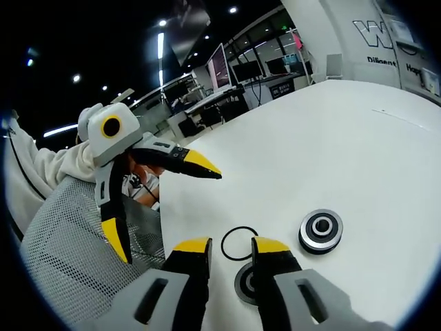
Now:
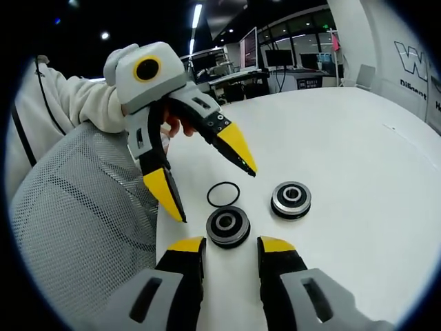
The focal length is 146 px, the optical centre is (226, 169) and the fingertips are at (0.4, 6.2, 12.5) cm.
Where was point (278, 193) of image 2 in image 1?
[306, 226]
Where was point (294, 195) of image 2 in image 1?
[325, 227]
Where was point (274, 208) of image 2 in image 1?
[304, 244]
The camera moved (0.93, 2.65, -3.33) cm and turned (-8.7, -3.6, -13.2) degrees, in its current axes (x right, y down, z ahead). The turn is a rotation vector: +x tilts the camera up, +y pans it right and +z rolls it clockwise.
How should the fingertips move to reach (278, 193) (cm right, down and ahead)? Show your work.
In image 1: (306, 226)
Lens distortion: too large to triangulate
Estimated depth ≈ 14.5 cm
Right of the camera ≈ 5.3 cm
Down from the camera ≈ 2.5 cm
From the fingertips = (right, down, depth) - fingertips = (5.3, 2.5, 14.5) - (0.4, 6.2, 12.5) = (4.9, -3.7, 2.0) cm
Would the fingertips close on that exact spot? no
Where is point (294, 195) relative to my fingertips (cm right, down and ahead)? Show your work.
In image 1: (325, 227)
Lens distortion: too large to triangulate
Estimated depth ≈ 13.7 cm
Right of the camera ≈ 6.9 cm
Down from the camera ≈ 2.7 cm
From the fingertips = (right, down, depth) - fingertips = (6.9, 2.7, 13.7) - (0.4, 6.2, 12.5) = (6.5, -3.5, 1.2) cm
Would the fingertips close on that exact spot? no
